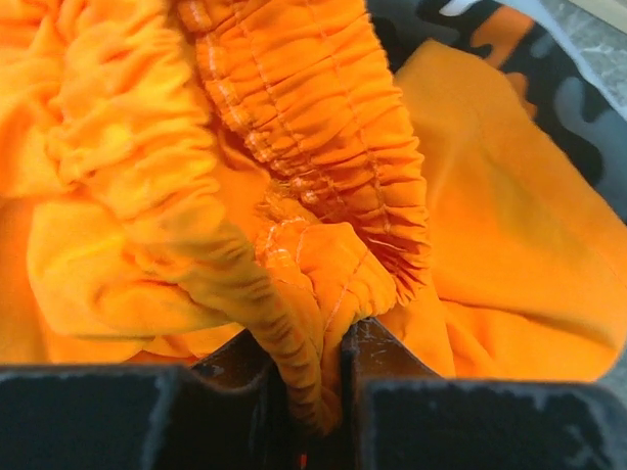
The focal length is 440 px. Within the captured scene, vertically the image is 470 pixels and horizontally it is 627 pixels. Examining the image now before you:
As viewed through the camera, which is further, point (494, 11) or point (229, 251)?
point (494, 11)

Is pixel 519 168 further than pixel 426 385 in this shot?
Yes

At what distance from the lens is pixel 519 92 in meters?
0.18

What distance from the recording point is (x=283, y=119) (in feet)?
0.41

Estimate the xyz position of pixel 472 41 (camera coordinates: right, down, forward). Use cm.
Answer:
(6.6, -8.0, 17.7)

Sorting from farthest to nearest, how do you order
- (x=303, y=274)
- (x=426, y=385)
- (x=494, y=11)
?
(x=494, y=11) > (x=303, y=274) > (x=426, y=385)

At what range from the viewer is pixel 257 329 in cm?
9.0

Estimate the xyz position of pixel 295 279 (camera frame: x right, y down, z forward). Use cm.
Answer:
(-0.4, 1.1, 10.9)

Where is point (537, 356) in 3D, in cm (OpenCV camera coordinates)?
(9.7, 5.2, 18.3)

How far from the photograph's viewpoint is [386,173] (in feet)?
0.42

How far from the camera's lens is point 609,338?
7.30 inches

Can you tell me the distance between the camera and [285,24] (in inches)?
4.82

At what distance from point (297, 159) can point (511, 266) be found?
109mm

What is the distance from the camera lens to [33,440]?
1.29 inches

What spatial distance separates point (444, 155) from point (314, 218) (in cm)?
7.3

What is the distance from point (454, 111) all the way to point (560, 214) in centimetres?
6.5

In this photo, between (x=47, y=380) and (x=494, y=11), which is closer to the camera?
(x=47, y=380)

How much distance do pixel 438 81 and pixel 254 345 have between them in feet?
0.45

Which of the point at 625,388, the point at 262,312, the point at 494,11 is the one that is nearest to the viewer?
the point at 262,312

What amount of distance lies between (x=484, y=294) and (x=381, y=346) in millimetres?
107

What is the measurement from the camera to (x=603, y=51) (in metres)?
0.34

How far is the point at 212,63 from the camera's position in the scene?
4.87 inches

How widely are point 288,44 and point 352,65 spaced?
0.02m
